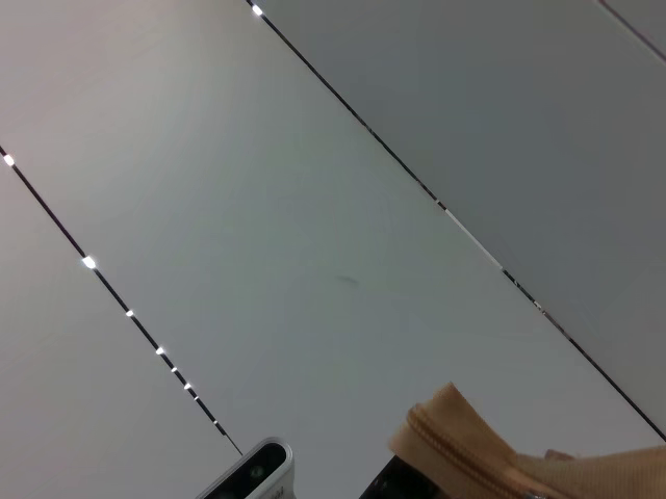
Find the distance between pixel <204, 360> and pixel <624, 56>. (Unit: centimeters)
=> 56.1 cm
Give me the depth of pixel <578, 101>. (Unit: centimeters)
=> 60.6 cm
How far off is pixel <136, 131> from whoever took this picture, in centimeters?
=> 85.9 cm
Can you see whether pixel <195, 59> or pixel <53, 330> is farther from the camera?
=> pixel <195, 59>
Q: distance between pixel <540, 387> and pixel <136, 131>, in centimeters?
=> 63.2 cm
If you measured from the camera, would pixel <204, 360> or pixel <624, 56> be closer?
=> pixel <624, 56>
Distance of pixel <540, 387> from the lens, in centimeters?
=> 81.4 cm
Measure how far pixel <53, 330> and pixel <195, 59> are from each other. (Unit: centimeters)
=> 41.3 cm
